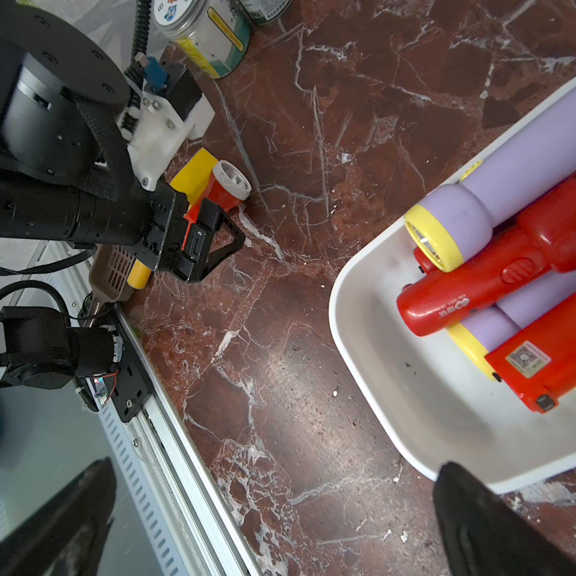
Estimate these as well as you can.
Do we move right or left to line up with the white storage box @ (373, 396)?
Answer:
right
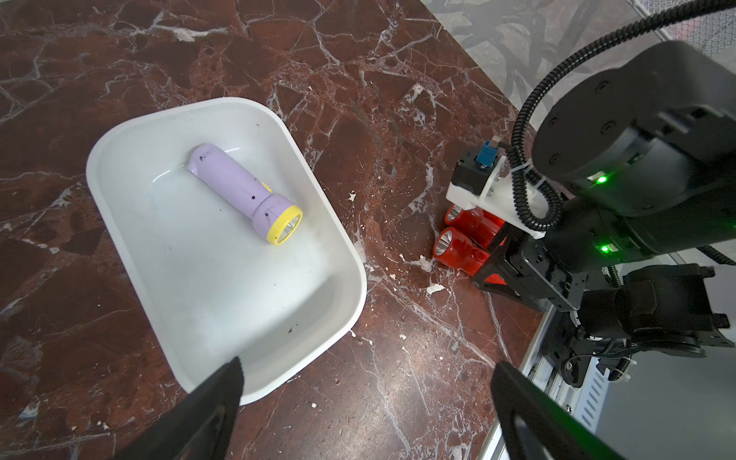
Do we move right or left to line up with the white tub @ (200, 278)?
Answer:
left
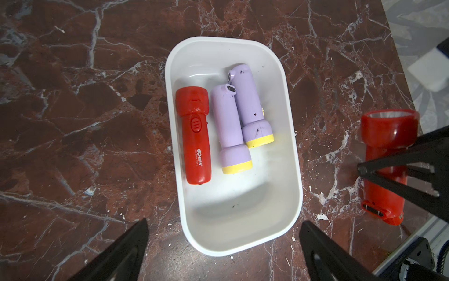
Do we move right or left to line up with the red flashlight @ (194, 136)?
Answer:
left
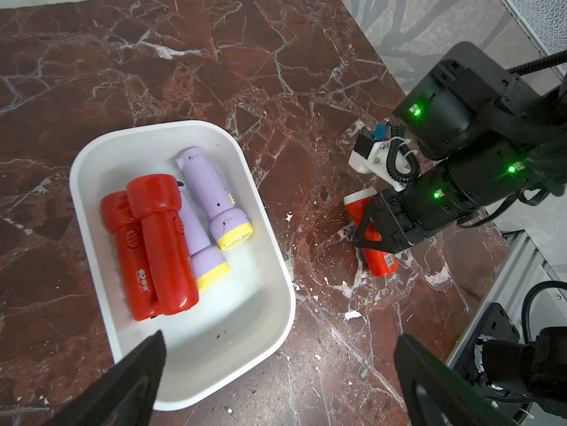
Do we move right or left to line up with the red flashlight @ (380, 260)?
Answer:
right
